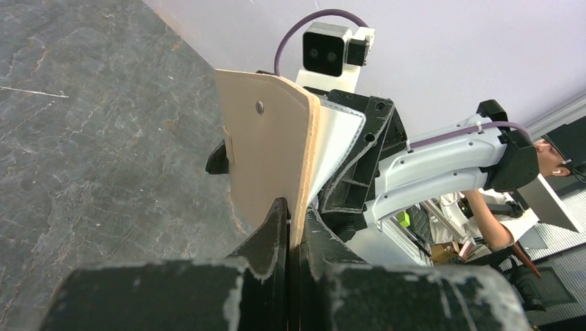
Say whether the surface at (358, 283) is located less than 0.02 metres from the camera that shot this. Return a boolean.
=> false
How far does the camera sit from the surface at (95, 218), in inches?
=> 13.1
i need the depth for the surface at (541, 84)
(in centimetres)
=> 63.1
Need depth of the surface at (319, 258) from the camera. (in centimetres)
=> 7.6
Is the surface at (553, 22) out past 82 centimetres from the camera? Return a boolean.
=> false
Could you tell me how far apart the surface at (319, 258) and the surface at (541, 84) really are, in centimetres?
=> 78.3
